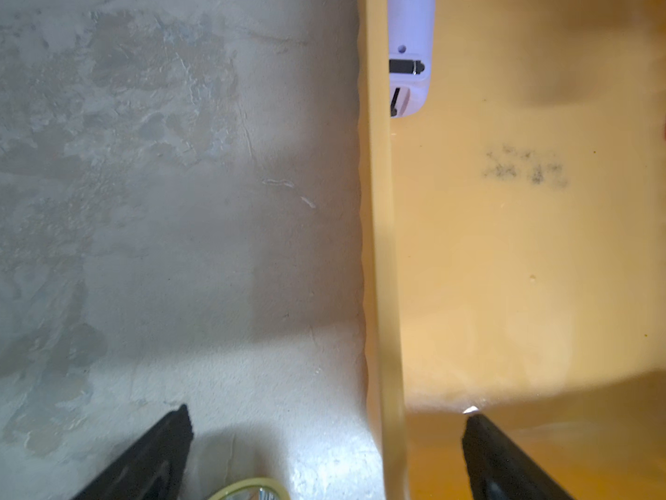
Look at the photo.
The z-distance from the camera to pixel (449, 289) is eighteen centimetres.
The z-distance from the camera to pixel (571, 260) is nineteen centimetres.
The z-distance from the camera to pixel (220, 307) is sixteen centimetres.
